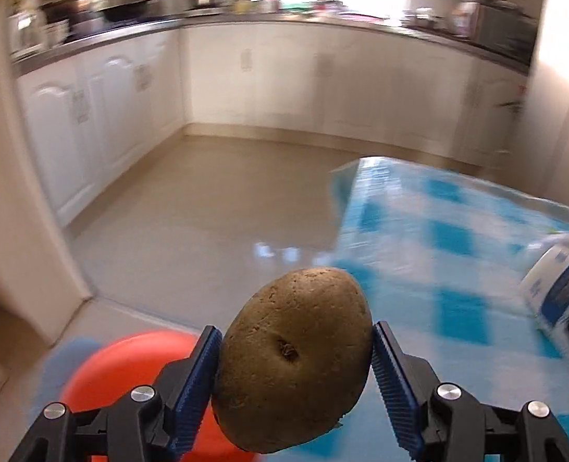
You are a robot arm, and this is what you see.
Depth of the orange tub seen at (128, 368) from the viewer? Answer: About 0.29 meters
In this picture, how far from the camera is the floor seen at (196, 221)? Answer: About 1.27 meters
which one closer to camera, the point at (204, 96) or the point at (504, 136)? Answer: The point at (504, 136)
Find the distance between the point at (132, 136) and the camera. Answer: About 1.40 meters
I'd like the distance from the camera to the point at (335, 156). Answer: About 1.77 meters
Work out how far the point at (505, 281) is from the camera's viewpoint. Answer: About 0.27 meters
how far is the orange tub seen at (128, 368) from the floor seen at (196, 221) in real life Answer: About 1.02 meters
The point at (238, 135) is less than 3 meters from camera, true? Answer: Yes
